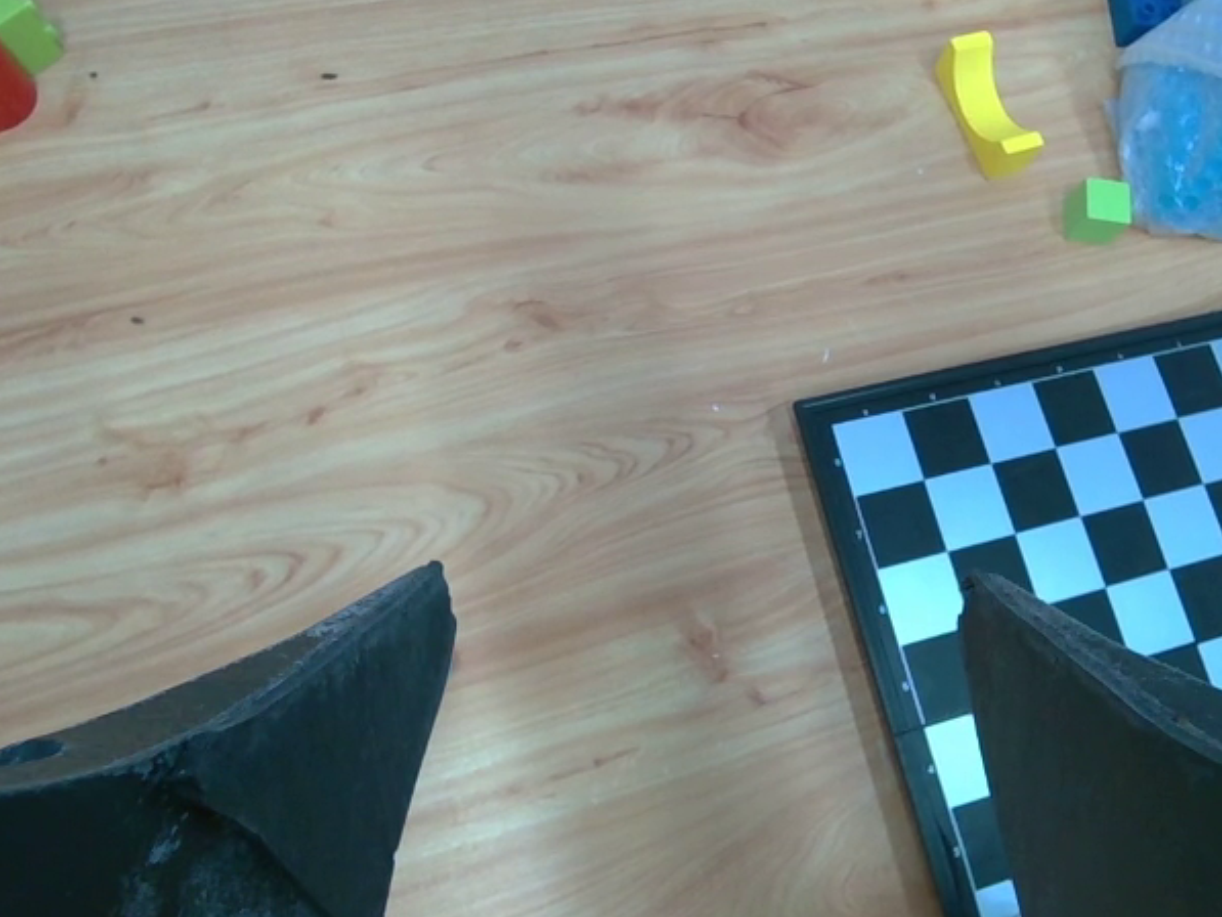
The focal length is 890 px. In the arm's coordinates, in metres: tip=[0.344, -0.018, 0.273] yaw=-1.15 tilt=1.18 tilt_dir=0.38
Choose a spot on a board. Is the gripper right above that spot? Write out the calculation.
Board: pixel (1159, 469)
Spot straight below the gripper: (646, 685)
Gap right in the image ≈ 0.250 m
Gap up in the image ≈ 0.107 m
Image right, in the arm's axes = (cos(yaw), sin(yaw)) = (cos(-1.15), sin(-1.15)) = (0.408, -0.913)
Image up, in the arm's axes = (-sin(yaw), cos(yaw)) = (0.913, 0.408)
Move = gap right × image right + gap up × image up = 0.250 × (0.408, -0.913) + 0.107 × (0.913, 0.408) = (0.200, -0.185) m
Target = tip + move = (0.344, -0.018) + (0.200, -0.185) = (0.544, -0.203) m
Length of the move = √(0.200² + (-0.185)²) = 0.272 m
Lined up (within 0.02 m)? 0.272 ≥ 0.02, so no
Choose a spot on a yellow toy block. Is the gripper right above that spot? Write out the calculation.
Yellow toy block: pixel (1008, 146)
Spot straight below the gripper: (646, 685)
Gap right in the image ≈ 0.181 m
Gap up in the image ≈ 0.282 m
Image right, in the arm's axes = (cos(yaw), sin(yaw)) = (cos(-1.15), sin(-1.15)) = (0.408, -0.913)
Image up, in the arm's axes = (-sin(yaw), cos(yaw)) = (0.913, 0.408)
Move = gap right × image right + gap up × image up = 0.181 × (0.408, -0.913) + 0.282 × (0.913, 0.408) = (0.331, -0.050) m
Target = tip + move = (0.344, -0.018) + (0.331, -0.050) = (0.675, -0.068) m
Length of the move = √(0.331² + (-0.050)²) = 0.335 m
Lined up (within 0.02 m)? 0.335 ≥ 0.02, so no
